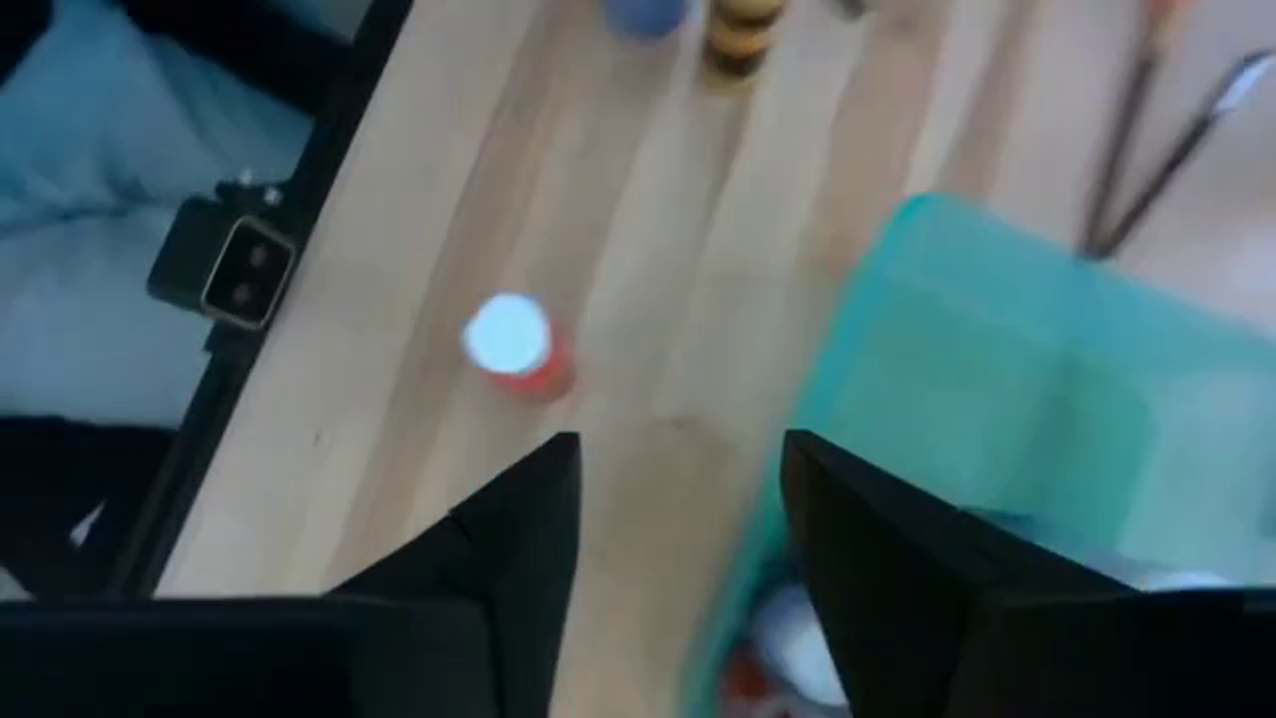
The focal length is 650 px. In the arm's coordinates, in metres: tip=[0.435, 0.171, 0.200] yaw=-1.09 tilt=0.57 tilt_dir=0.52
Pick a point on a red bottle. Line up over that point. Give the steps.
Red bottle: pixel (515, 344)
Spot straight below the gripper: (668, 482)
Error right in the picture ~ -0.053 m
Error up in the picture ~ 0.042 m
Picture right, in the arm's axes = (cos(yaw), sin(yaw)) = (cos(-1.09), sin(-1.09)) = (0.462, -0.887)
Picture up, in the arm's axes = (-sin(yaw), cos(yaw)) = (0.887, 0.462)
Move = error right * picture right + error up * picture up = -0.053 * (0.462, -0.887) + 0.042 * (0.887, 0.462) = (0.013, 0.066) m
Target = tip + move = (0.435, 0.171) + (0.013, 0.066) = (0.448, 0.237) m
Distance to move = sqrt(0.013**2 + 0.066**2) = 0.067 m
Lined up before the move (within 0.02 m)? 0.067 >= 0.02, so no
